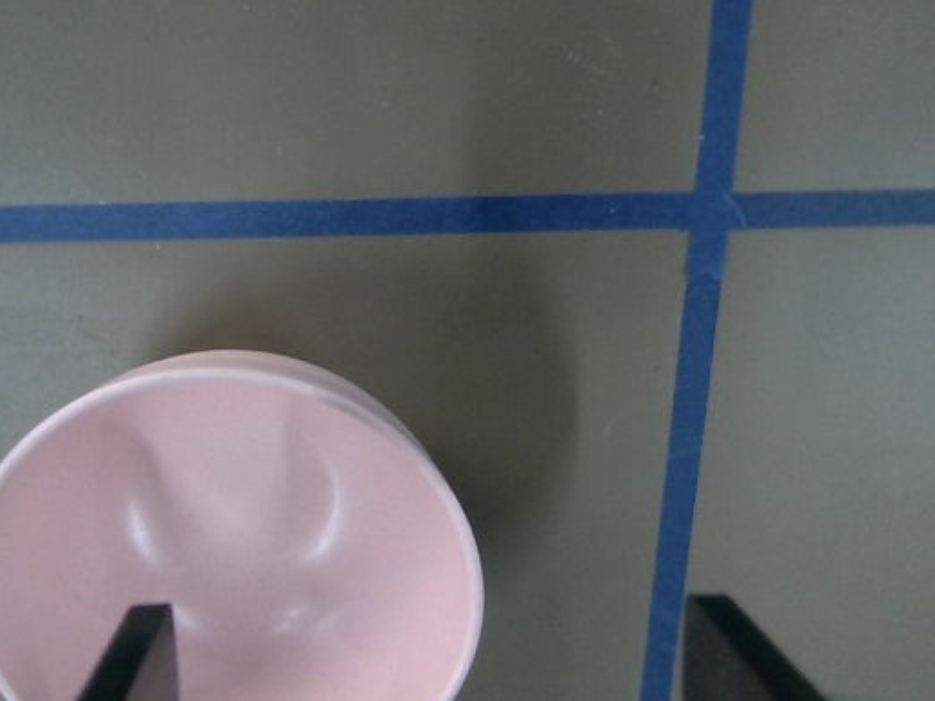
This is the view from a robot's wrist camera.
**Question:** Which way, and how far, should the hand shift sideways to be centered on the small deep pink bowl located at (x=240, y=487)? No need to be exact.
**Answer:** 2 inches to the left.

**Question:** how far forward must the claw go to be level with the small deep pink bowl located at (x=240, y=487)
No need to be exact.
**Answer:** 3 inches.

